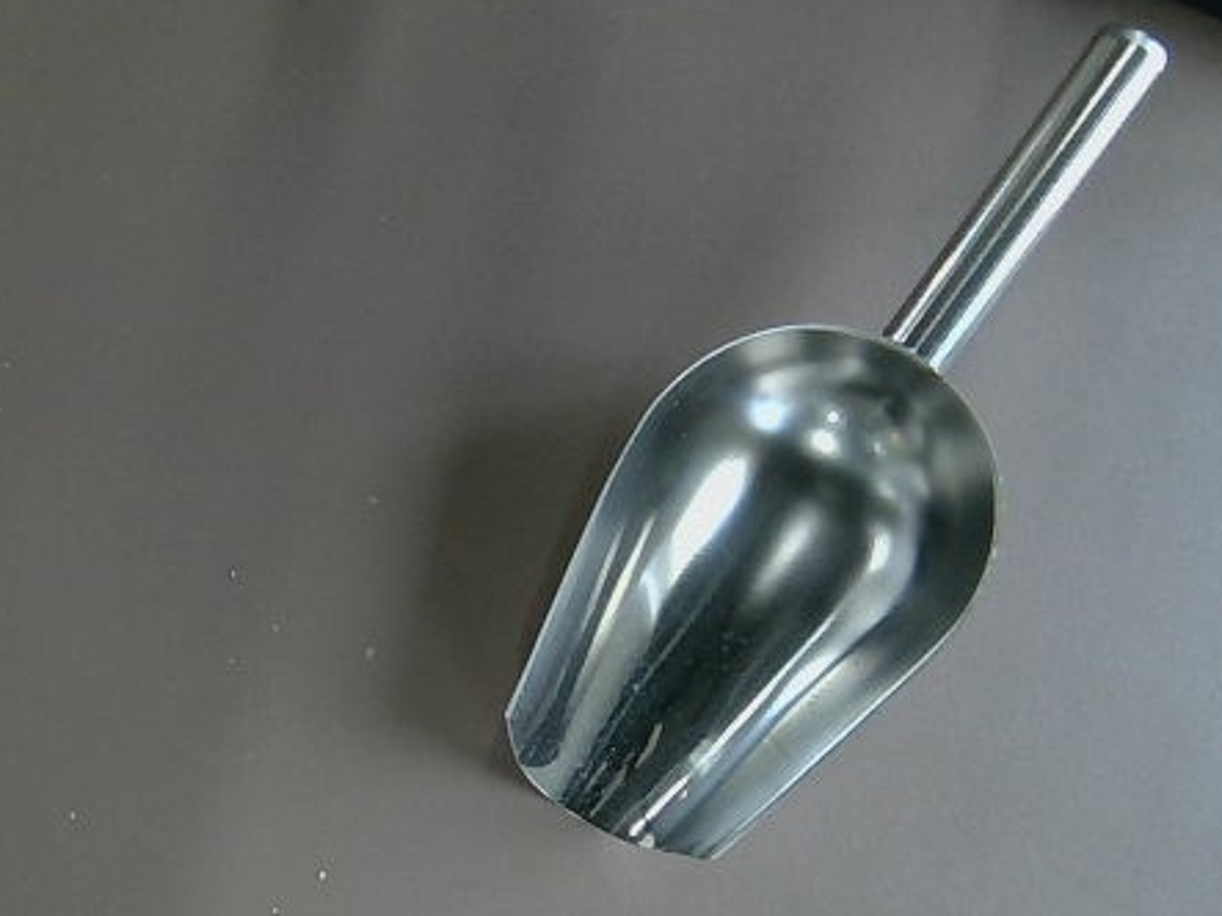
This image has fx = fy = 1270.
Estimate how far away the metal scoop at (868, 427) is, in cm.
31.9
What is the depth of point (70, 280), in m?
0.347
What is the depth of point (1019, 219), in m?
0.311
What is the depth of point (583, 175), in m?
0.355
